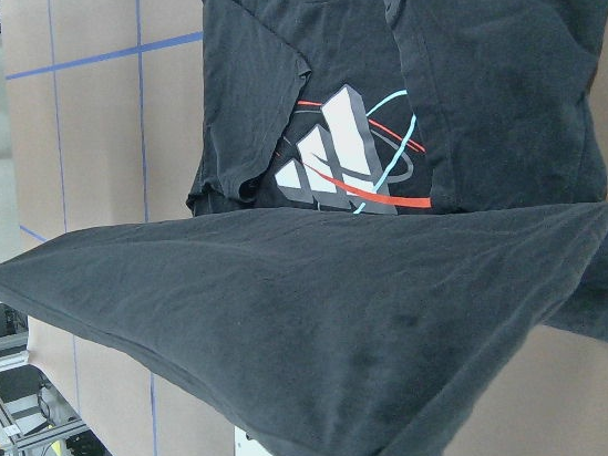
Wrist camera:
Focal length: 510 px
Now determine: point (x=317, y=40) or point (x=280, y=448), which is farther from the camera?
point (x=317, y=40)
I'd like the distance from the camera to point (x=535, y=13). Measure in mm. Leave out the unit.
337
Find the depth of point (x=103, y=442). Measure in mm. Leave out the unit.
1103
Which is farther from the spot the photo was taken from, point (x=82, y=203) or point (x=398, y=32)?
point (x=82, y=203)
So how far away from us is point (x=495, y=168) in this picture (mm)? Leave out the unit.
372
Tell me how far it is between point (x=398, y=32) and point (x=317, y=40). Measure in mm. Leave out the unit.
95
